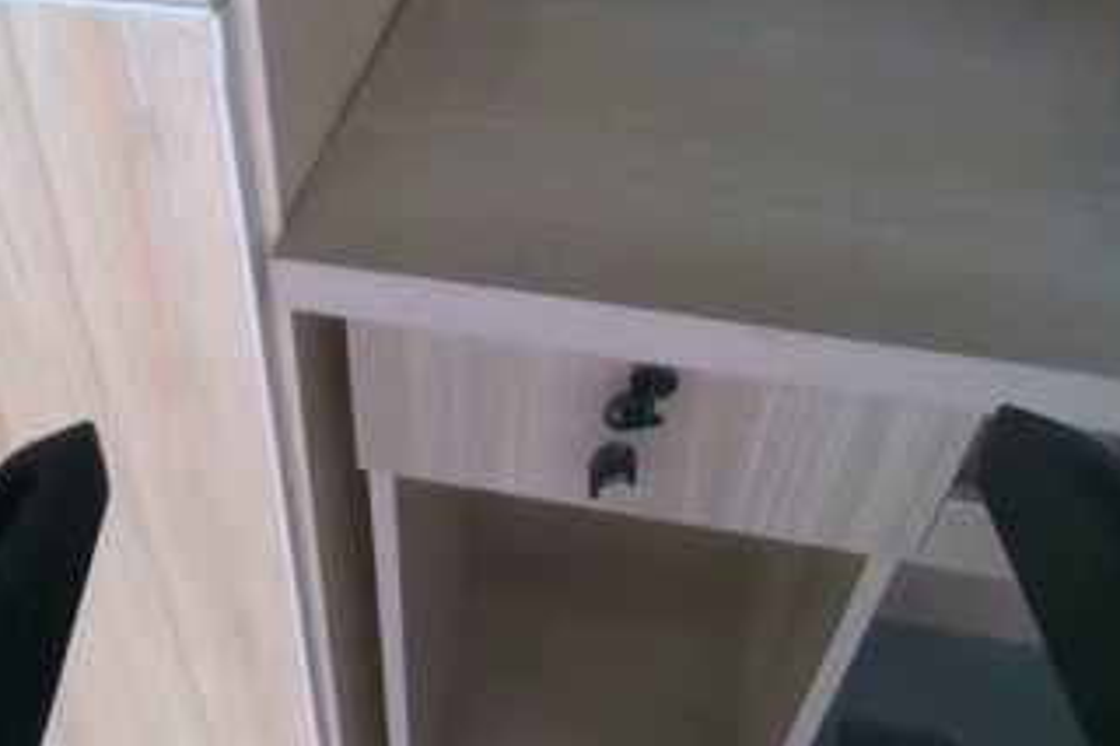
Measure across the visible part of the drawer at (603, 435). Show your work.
Actual size ≈ 29.2 cm
Edges: (355, 400), (951, 486)
Size in the image = √((951 − 355)² + (486 − 400)²) = 602 px
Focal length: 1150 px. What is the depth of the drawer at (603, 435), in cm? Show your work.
Distance from the camera = focal length × actual size ÷ size in the image = 1150 × 29.2 ÷ 602 = 55.8 cm
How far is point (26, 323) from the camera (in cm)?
57.5
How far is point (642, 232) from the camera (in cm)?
52.2
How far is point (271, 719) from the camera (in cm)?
82.9
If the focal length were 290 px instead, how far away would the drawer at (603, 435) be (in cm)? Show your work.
Distance from the camera = focal length × actual size ÷ size in the image = 290 × 29.2 ÷ 602 = 14.1 cm
